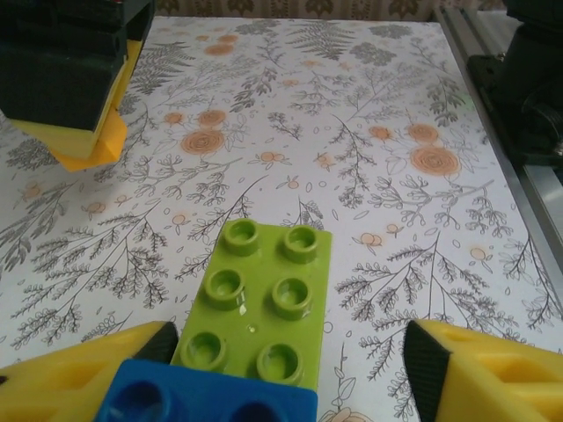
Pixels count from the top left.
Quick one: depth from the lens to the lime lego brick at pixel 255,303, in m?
0.084 metres
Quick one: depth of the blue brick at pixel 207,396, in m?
0.057 metres
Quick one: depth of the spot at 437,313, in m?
0.191 metres
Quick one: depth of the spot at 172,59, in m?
0.448 metres
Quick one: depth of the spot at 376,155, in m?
0.292 metres
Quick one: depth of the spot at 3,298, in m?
0.205 metres
